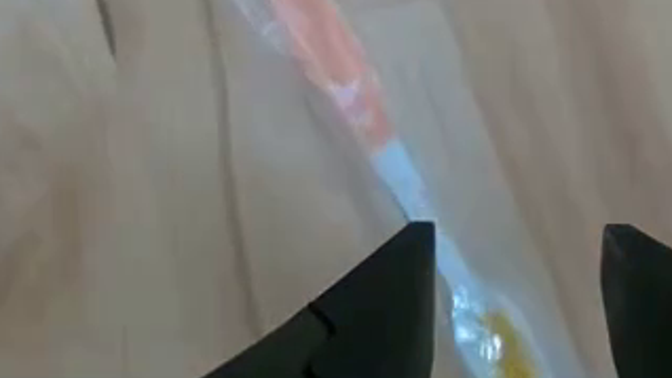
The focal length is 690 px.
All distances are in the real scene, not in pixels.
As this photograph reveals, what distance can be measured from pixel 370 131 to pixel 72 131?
53 mm

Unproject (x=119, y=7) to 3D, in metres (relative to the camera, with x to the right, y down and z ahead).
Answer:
(-0.039, -0.034, 0.132)

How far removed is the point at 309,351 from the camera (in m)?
0.067

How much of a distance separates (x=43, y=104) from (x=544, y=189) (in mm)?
96

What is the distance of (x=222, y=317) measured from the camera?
0.133m

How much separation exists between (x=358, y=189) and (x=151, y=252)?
0.039 metres

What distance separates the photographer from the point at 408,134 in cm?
13.7

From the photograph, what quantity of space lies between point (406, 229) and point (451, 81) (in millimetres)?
47

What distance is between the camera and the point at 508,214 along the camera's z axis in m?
0.139

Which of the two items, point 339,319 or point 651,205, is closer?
point 339,319

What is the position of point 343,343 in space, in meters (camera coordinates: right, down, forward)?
(0.001, 0.015, 0.068)

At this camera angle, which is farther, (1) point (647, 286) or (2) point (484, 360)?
(2) point (484, 360)

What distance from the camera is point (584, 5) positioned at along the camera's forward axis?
5.62 inches

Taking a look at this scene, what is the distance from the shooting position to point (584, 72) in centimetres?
14.2

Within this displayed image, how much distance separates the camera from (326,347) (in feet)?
0.224

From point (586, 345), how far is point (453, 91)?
0.197ft

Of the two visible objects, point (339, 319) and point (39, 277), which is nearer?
point (339, 319)

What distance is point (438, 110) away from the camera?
138mm

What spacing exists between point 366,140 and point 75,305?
59mm

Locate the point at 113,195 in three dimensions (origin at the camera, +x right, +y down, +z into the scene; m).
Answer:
(-0.039, 0.001, 0.131)

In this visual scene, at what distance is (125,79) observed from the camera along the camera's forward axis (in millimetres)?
132
